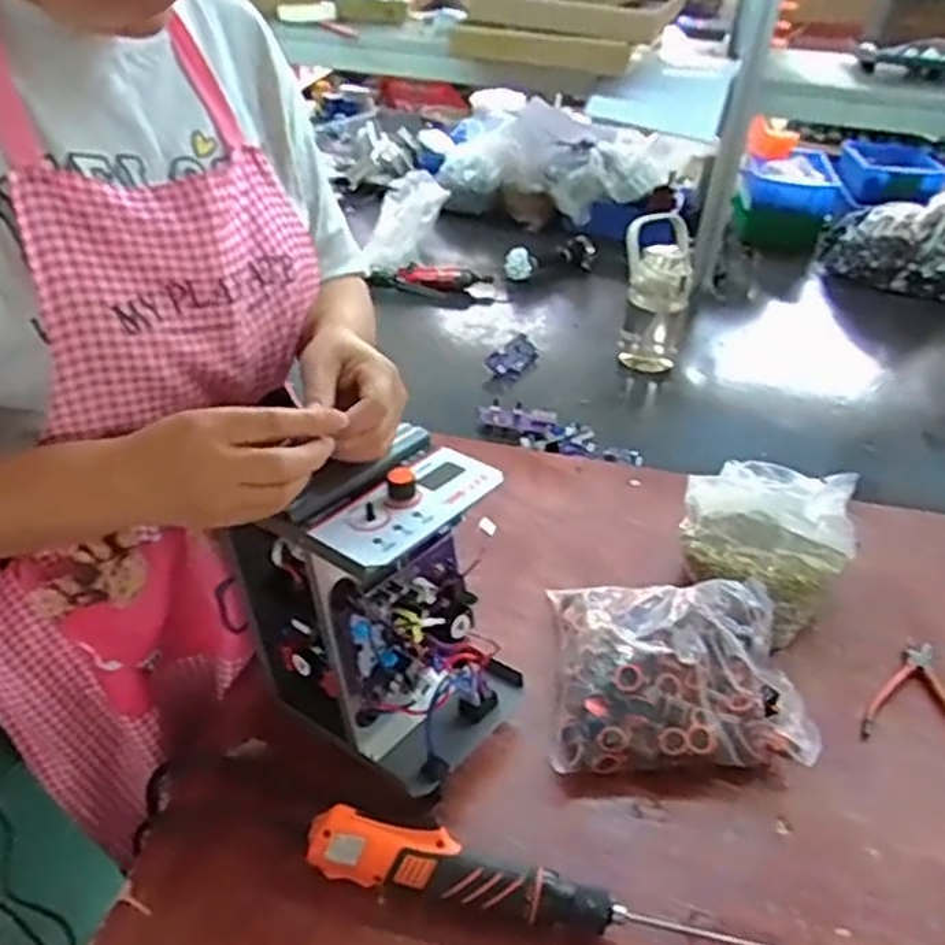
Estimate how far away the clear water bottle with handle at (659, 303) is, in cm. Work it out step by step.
Opposite edges: (661, 212), (651, 375)
Actual span ~ 26.8 cm
Span in pixels = sqrt((661 - 651)**2 + (375 - 212)**2) = 163 px
Focal length ~ 830 px
Depth = focal length * actual span / span in pixels = 830 * 26.8 / 163 = 136.5 cm
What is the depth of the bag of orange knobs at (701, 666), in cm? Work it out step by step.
Opposite edges: (552, 728), (818, 729)
Actual span ~ 25.0 cm
Span in pixels = sqrt((818 - 552)**2 + (729 - 728)**2) = 266 px
Depth = focal length * actual span / span in pixels = 830 * 25.0 / 266 = 78.0 cm
